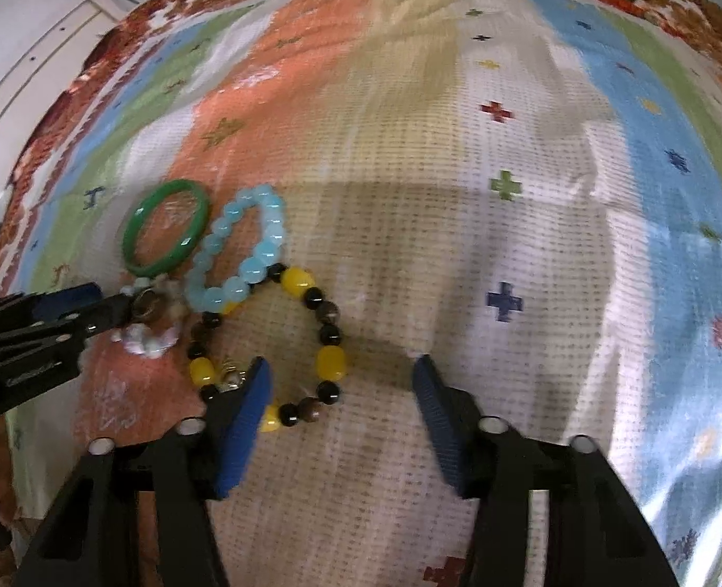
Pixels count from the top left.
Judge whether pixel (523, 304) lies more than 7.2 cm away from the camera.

Yes.

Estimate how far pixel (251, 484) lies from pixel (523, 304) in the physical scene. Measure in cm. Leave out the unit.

13.6

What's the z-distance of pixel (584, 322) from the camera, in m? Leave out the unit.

0.109

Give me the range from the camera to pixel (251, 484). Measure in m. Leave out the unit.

0.115

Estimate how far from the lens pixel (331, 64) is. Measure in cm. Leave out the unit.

20.9

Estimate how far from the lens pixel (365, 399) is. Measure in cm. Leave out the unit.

12.1

